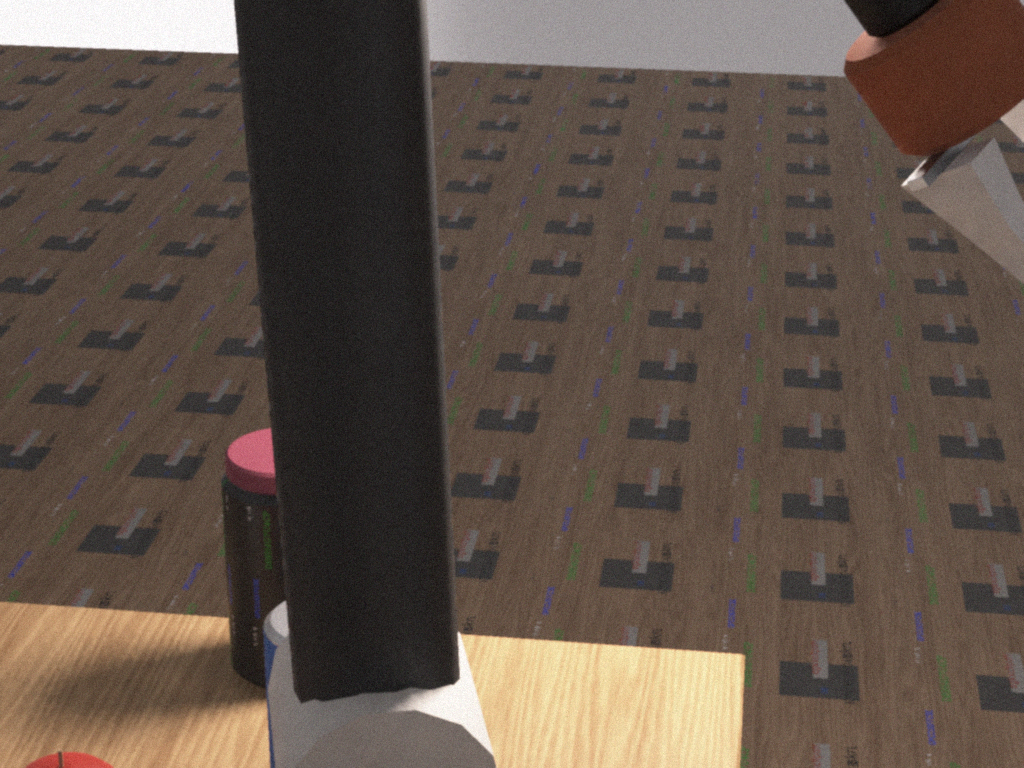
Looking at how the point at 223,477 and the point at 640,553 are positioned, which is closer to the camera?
the point at 223,477

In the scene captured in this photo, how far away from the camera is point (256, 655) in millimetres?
1278

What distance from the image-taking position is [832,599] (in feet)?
9.309

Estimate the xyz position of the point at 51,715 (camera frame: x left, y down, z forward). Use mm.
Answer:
(287, 206, 1262)

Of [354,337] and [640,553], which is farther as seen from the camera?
[640,553]

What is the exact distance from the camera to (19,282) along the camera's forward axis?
399.4 cm

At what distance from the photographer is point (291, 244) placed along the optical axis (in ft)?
2.787

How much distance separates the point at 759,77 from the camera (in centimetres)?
551.6

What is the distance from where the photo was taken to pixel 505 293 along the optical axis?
395.6 centimetres

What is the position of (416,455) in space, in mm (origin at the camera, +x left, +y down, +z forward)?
(42, 32, 894)

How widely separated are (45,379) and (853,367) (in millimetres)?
1428

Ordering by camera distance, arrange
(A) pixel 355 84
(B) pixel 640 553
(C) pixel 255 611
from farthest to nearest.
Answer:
(B) pixel 640 553 > (C) pixel 255 611 > (A) pixel 355 84

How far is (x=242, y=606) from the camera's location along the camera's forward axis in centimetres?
127.0

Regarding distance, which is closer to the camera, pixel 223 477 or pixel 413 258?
pixel 413 258

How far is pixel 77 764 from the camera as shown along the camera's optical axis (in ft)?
3.585

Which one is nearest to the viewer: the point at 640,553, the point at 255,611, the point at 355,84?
the point at 355,84

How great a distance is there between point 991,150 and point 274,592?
559 millimetres

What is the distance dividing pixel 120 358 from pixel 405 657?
9.156 feet

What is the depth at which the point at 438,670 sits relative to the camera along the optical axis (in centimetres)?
94.4

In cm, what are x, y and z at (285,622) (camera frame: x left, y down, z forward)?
(12.6, 13.3, 112.6)

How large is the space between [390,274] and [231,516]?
1.420 ft

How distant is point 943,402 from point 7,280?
6.005 ft

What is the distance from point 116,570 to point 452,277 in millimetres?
1312
